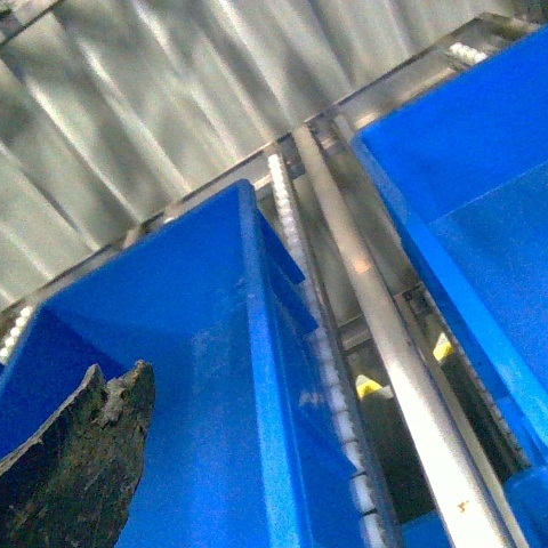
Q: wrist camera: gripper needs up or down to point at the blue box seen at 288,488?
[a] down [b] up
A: [a]
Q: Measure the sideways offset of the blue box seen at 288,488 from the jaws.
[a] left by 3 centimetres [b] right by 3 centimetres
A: [a]
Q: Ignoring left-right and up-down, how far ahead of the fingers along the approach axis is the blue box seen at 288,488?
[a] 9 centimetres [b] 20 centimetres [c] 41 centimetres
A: [a]
